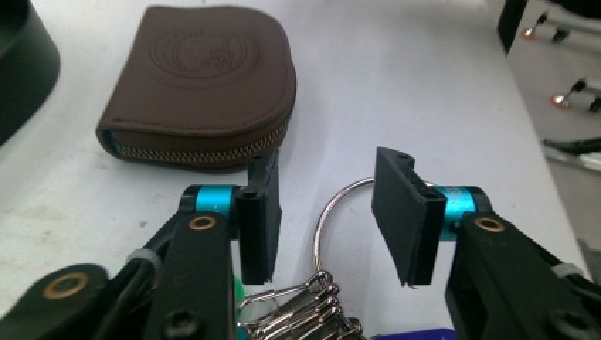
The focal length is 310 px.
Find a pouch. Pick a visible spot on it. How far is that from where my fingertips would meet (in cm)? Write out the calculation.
Where the fingertips would meet: pixel (326, 190), depth ≈ 11.4 cm
Pouch: pixel (199, 109), depth ≈ 13.3 cm
Forward = object depth − fingertip depth = 13.3 − 11.4 = 1.9 cm
Right of the fingertips ≈ -5.3 cm
Down from the fingertips ≈ -3.3 cm
Distance = √(forward² + right² + down²) = √(1.9² + (-5.3)² + (-3.3)²) = 6.5 cm
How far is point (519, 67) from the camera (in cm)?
142.7
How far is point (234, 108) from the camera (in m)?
0.135
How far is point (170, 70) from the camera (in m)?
0.146
